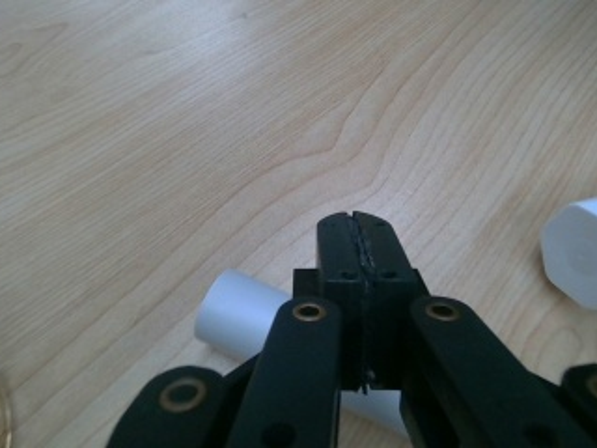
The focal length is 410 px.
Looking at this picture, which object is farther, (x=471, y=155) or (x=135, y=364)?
(x=471, y=155)

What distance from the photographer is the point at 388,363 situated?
0.259 feet

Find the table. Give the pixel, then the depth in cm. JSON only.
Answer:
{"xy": [146, 140], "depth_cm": 18.3}

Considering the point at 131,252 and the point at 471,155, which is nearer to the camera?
the point at 131,252

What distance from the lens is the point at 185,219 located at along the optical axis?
16.5cm

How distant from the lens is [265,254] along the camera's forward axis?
0.16 metres

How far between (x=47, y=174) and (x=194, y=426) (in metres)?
0.16

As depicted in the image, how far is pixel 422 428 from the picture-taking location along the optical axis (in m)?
0.07

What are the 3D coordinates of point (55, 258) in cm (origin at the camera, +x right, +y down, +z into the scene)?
(-9.3, 1.3, 15.6)

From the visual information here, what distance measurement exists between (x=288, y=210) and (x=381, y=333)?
0.10 meters

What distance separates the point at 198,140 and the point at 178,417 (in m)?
0.15

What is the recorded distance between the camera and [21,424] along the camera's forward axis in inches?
5.10

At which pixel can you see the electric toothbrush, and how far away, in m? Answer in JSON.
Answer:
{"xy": [234, 312], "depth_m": 0.130}

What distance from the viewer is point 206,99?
195 millimetres

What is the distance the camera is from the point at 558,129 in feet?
0.62

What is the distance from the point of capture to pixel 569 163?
0.18m

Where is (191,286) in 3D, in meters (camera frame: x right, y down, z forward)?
(-0.040, 0.023, 0.151)

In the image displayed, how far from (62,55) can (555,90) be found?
0.25 m

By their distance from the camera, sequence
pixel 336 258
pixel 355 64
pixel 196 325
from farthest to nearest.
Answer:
pixel 355 64 > pixel 196 325 > pixel 336 258
